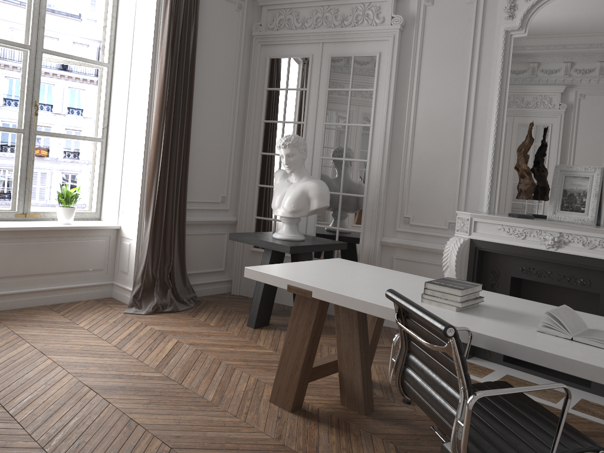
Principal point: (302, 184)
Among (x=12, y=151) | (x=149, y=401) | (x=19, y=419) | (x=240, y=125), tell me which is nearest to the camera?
(x=19, y=419)

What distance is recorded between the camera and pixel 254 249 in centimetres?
540

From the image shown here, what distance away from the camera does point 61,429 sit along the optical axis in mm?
2515

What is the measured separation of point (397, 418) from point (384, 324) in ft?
6.13

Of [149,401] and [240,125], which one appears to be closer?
[149,401]

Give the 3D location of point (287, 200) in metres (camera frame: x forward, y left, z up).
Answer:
(4.46, 0.12, -0.14)

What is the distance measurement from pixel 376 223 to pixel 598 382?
119 inches

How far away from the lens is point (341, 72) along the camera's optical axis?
503cm

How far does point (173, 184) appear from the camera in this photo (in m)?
4.78

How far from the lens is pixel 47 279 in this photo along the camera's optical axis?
4.52 meters

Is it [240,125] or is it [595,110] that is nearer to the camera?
[595,110]

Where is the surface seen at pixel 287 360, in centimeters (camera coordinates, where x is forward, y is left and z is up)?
(293, 8, -99)

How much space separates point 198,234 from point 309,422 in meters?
2.77

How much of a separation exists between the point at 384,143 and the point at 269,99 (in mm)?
1336

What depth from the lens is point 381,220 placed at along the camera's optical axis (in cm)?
479

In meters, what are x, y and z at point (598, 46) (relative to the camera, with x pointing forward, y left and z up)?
(3.88, -2.21, 1.03)

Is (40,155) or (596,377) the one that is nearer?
(596,377)

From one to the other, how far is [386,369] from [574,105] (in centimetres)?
243

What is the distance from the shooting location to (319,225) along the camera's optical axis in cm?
508

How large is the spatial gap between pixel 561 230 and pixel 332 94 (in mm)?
2405

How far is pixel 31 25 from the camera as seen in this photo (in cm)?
456

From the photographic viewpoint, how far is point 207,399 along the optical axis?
298 cm

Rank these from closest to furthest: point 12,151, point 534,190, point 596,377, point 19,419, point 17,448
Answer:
1. point 596,377
2. point 17,448
3. point 19,419
4. point 534,190
5. point 12,151
